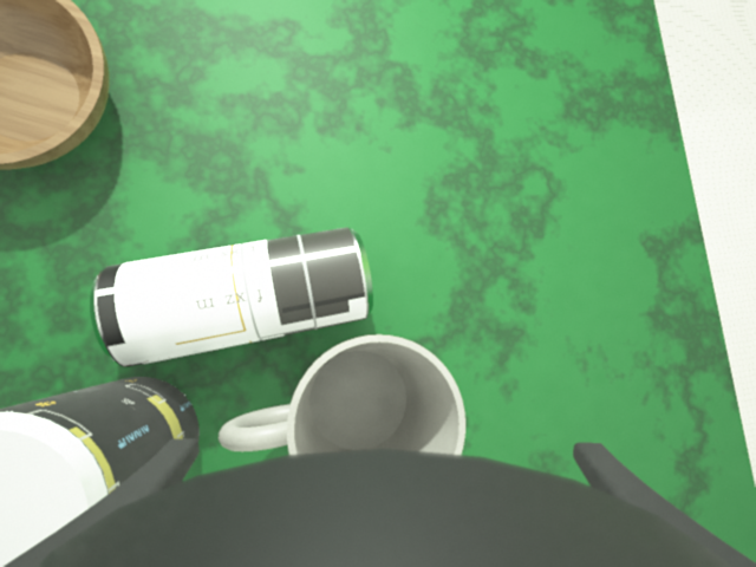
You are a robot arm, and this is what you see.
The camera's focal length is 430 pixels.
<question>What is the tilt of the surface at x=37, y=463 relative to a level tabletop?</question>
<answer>0 deg</answer>
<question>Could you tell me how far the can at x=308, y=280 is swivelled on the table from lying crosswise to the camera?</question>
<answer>12 deg</answer>
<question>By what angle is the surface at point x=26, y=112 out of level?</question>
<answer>0 deg</answer>
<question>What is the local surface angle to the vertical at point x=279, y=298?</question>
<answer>72 deg</answer>
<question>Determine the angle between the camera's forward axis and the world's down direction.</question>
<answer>11 deg</answer>
